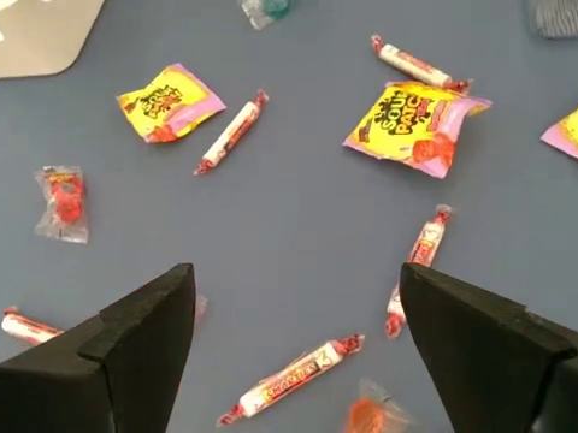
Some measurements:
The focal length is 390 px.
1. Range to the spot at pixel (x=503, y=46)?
The range from the camera to the spot at pixel (x=503, y=46) is 12.5in.
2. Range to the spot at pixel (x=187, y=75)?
The range from the camera to the spot at pixel (x=187, y=75) is 14.0in.
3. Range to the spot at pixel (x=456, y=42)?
The range from the camera to the spot at pixel (x=456, y=42) is 12.9in.
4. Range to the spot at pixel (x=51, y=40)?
The range from the camera to the spot at pixel (x=51, y=40) is 14.7in.
